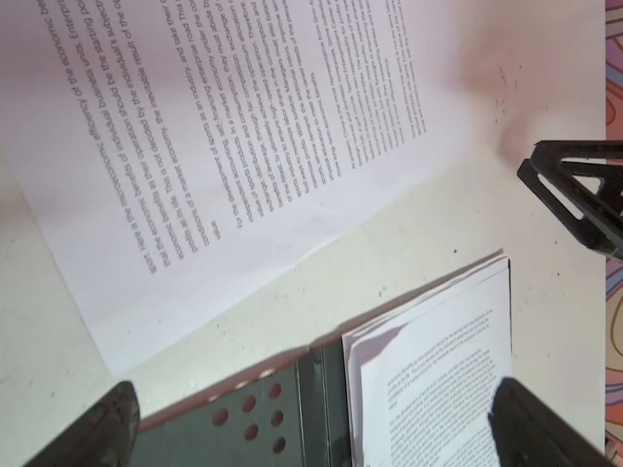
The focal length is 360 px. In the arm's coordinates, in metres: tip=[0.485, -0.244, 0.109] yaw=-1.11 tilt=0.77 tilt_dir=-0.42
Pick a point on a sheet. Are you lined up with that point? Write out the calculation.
Sheet: pixel (204, 49)
Spot straight below the gripper: (190, 314)
Offset right in the image ≈ 0.007 m
Offset up in the image ≈ 0.118 m
Image right, in the arm's axes = (cos(yaw), sin(yaw)) = (cos(-1.11), sin(-1.11)) = (0.445, -0.896)
Image up, in the arm's axes = (-sin(yaw), cos(yaw)) = (0.896, 0.445)
Move = offset right * image right + offset up * image up = 0.007 * (0.445, -0.896) + 0.118 * (0.896, 0.445) = (0.109, 0.046) m
Target = tip + move = (0.485, -0.244) + (0.109, 0.046) = (0.594, -0.198) m
Distance to move = sqrt(0.109^2 + 0.046^2) = 0.118 m
Lined up (within 0.02 m)? 0.118 >= 0.02, so no
